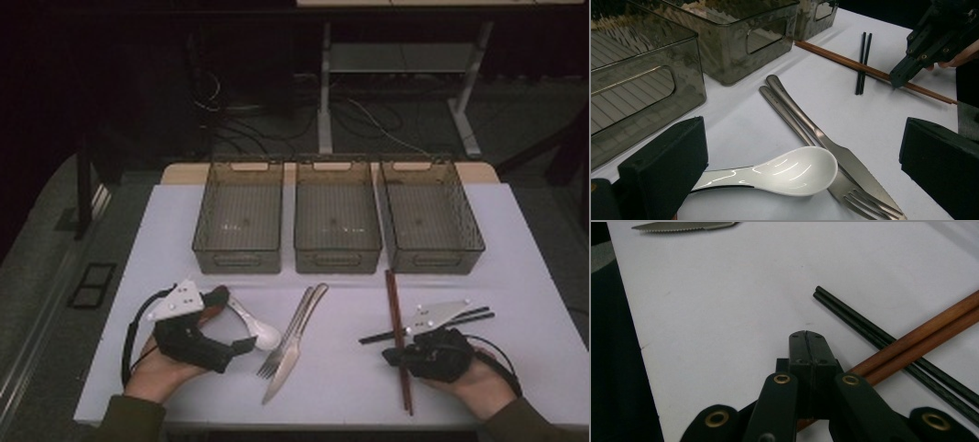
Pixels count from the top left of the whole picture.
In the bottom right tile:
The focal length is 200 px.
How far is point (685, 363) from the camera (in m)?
0.129
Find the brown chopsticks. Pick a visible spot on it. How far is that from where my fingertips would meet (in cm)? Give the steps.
Where the fingertips would meet: pixel (800, 343), depth ≈ 11.2 cm
Brown chopsticks: pixel (920, 336), depth ≈ 10.9 cm
Forward = object depth - fingertip depth = 10.9 - 11.2 = -0.3 cm
Right of the fingertips ≈ 6.7 cm
Down from the fingertips ≈ -0.4 cm
Straight-line distance = sqrt(forward^2 + right^2 + down^2) = sqrt((-0.3)^2 + 6.7^2 + (-0.4)^2) = 6.7 cm
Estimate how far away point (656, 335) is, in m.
0.142
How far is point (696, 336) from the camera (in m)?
0.136
